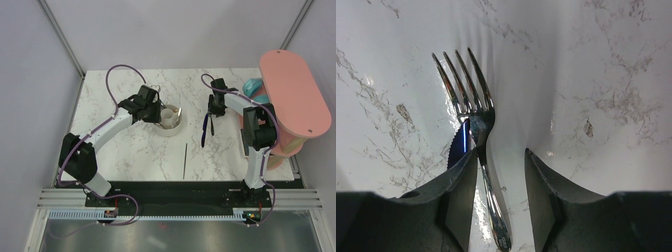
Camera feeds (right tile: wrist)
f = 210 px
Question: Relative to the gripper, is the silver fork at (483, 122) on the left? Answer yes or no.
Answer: Yes

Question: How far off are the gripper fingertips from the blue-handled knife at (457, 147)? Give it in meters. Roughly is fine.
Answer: 0.03 m

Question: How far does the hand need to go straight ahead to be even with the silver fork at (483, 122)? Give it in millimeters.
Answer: 13 mm

